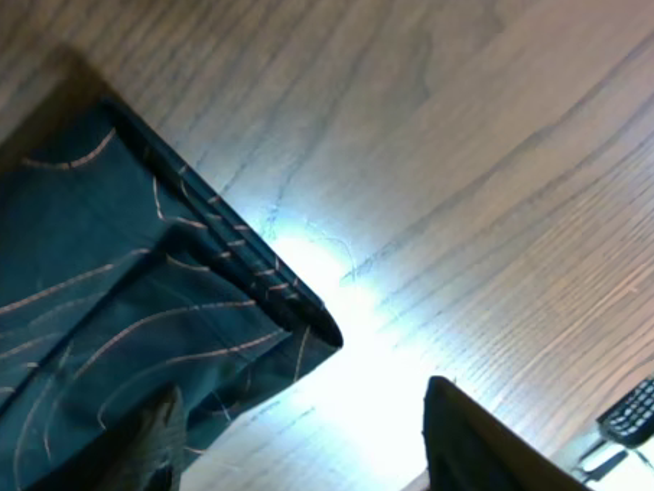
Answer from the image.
Is the surface at (x=585, y=425) farther from the camera than the surface at (x=97, y=289), or is it the other way around?
1. the surface at (x=585, y=425)
2. the surface at (x=97, y=289)
1
Is the surface at (x=391, y=90) farther from the camera than the surface at (x=573, y=419), or is it the other way around?
1. the surface at (x=391, y=90)
2. the surface at (x=573, y=419)
2
Is the surface at (x=449, y=340) farther from the camera than the surface at (x=318, y=156), or is it the other way around?
1. the surface at (x=318, y=156)
2. the surface at (x=449, y=340)
2
